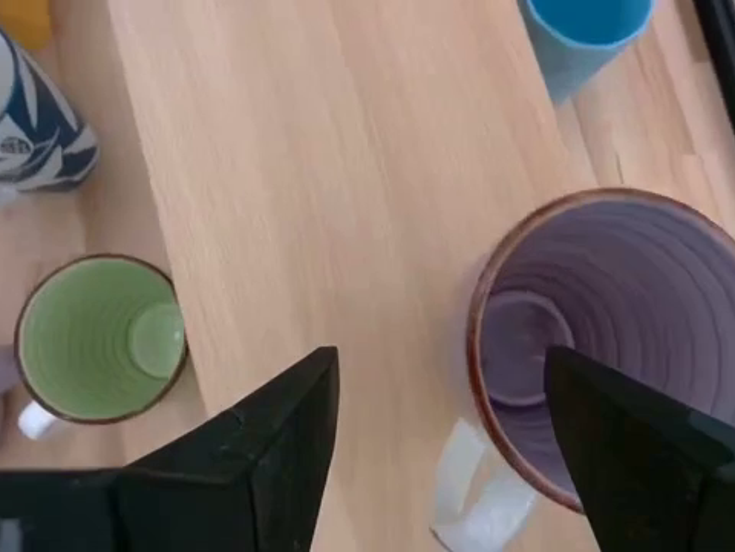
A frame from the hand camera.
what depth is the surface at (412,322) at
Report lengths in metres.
Approx. 0.228 meters
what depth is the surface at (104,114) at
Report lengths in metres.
Approx. 0.389 meters
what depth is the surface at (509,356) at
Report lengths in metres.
Approx. 0.224 meters
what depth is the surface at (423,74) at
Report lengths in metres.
Approx. 0.244 meters
